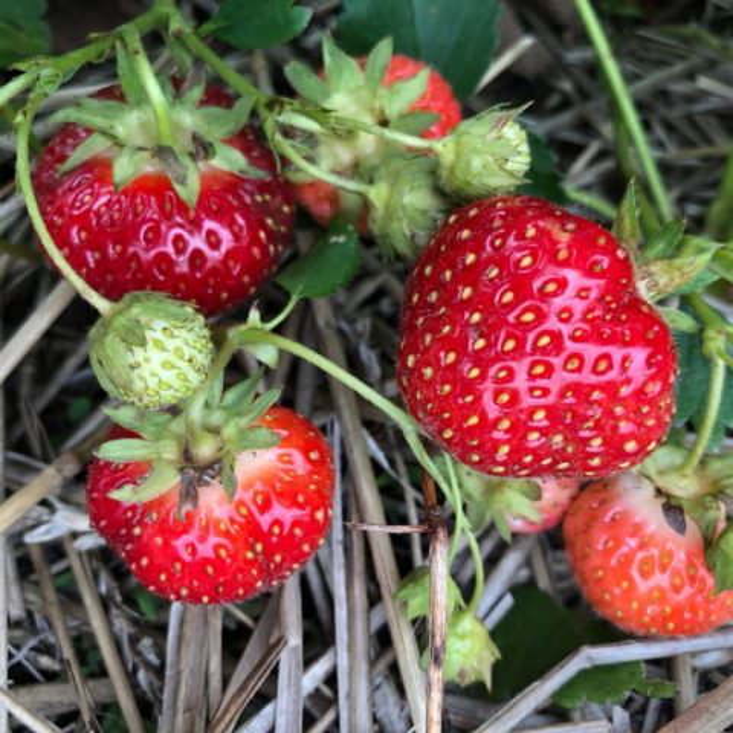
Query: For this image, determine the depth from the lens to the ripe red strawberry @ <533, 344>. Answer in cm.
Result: Roughly 19.1 centimeters
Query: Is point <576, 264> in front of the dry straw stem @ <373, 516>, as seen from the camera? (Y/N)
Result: Y
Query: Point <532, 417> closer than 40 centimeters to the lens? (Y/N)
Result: Y
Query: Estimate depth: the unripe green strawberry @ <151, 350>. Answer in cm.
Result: Roughly 18.8 centimeters
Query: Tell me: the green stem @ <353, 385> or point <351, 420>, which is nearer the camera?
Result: The green stem @ <353, 385>
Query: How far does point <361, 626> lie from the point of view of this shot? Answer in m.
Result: Roughly 0.227 meters
